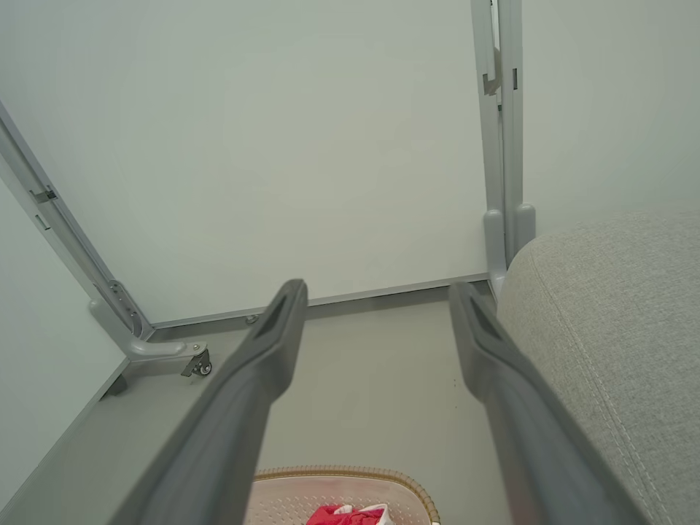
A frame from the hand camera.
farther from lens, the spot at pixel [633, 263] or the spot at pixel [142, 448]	spot at pixel [142, 448]
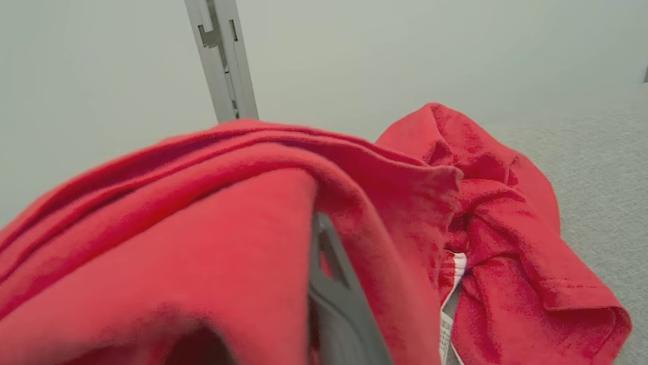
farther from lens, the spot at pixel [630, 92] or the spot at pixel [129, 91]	spot at pixel [129, 91]
